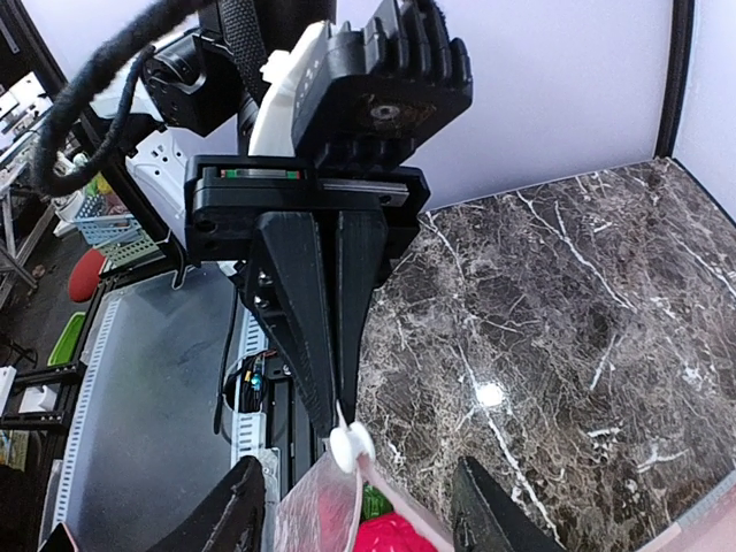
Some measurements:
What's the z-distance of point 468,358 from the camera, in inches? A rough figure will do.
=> 18in
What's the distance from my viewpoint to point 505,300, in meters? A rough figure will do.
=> 0.50m
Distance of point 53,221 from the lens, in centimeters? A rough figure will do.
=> 303cm
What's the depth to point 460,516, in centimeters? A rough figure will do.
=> 8cm
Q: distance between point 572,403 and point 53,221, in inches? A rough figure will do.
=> 166in
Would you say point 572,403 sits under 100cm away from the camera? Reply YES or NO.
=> YES
